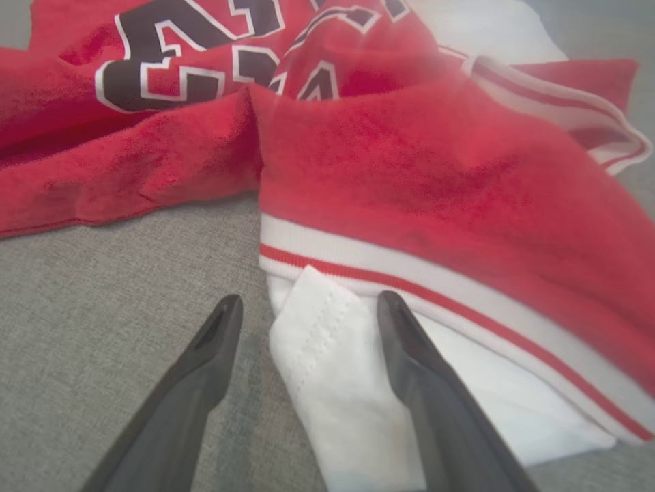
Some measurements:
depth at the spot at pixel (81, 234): 13.5 cm.
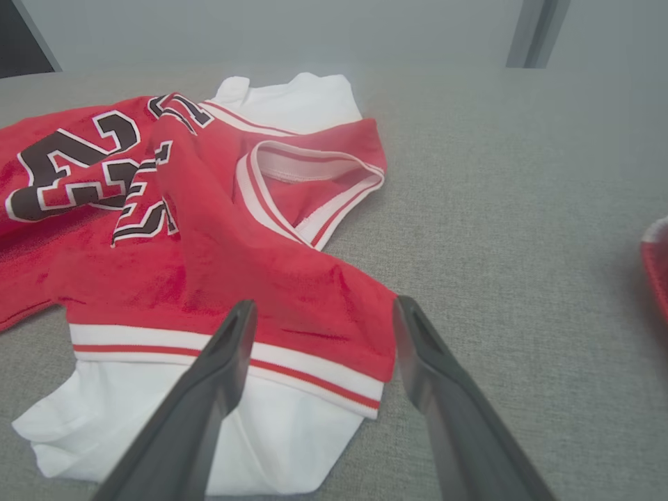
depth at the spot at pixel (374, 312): 14.8 cm.
